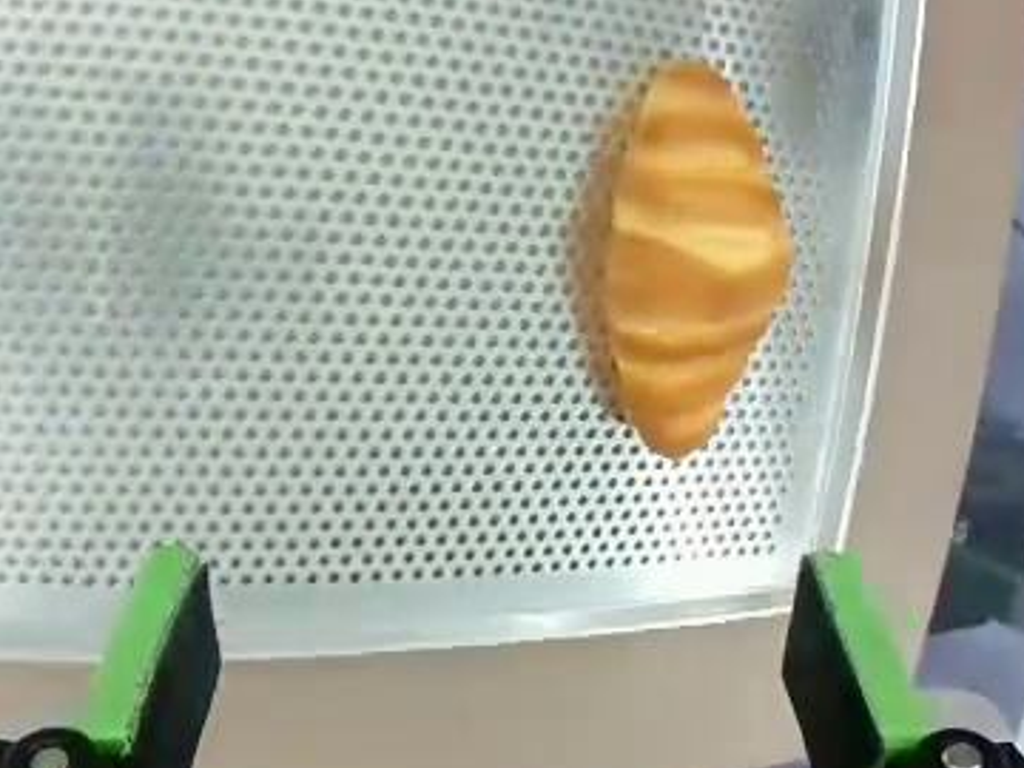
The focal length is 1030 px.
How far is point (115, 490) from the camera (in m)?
0.34
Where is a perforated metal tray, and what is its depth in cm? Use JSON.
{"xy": [234, 72], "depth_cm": 32.6}
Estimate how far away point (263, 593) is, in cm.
35.9
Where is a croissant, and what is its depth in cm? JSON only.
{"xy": [698, 243], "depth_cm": 34.0}
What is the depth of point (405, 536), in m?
0.37
